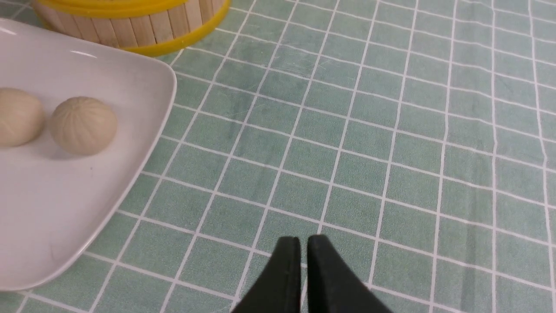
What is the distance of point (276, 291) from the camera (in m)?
0.083

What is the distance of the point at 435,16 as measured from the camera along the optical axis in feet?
1.649

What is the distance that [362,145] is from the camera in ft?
1.265

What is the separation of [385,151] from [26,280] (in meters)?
0.314

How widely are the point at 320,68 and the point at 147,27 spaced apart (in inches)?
7.24

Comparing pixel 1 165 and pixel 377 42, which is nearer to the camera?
pixel 1 165

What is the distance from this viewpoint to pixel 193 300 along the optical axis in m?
0.298

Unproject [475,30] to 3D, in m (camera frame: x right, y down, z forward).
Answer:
(0.235, -0.166, 0.494)

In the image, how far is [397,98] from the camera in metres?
0.423

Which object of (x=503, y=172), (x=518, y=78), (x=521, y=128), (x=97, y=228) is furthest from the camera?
(x=518, y=78)

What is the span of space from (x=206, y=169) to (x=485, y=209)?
0.254 metres

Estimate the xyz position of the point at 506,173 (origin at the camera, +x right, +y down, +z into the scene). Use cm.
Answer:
(21.1, 1.0, 37.9)

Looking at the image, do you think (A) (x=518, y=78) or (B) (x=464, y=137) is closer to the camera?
(B) (x=464, y=137)

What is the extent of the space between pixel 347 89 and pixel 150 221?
239mm

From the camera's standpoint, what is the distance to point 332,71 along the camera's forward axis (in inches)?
17.19

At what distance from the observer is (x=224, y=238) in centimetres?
32.5

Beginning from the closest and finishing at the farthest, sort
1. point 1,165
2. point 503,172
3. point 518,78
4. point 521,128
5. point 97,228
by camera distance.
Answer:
point 97,228
point 1,165
point 503,172
point 521,128
point 518,78

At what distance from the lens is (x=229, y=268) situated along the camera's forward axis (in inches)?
12.27

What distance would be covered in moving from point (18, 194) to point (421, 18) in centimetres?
47.5

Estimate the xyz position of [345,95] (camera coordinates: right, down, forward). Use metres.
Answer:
(0.062, -0.073, 0.419)

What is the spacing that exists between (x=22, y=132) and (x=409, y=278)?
0.344 m

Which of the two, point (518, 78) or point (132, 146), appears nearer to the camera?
point (132, 146)

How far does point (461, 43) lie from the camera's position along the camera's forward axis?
0.478 meters
